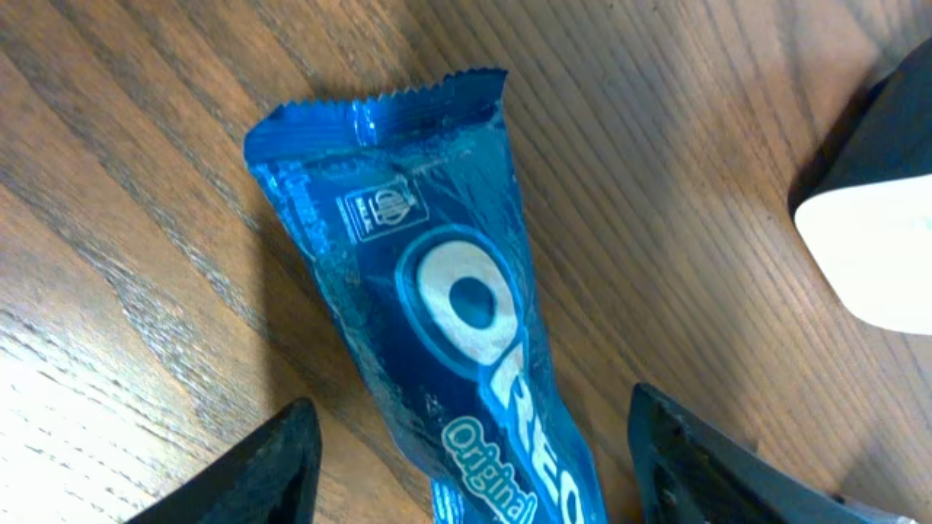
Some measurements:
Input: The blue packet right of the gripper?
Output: No
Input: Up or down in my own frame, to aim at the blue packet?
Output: up
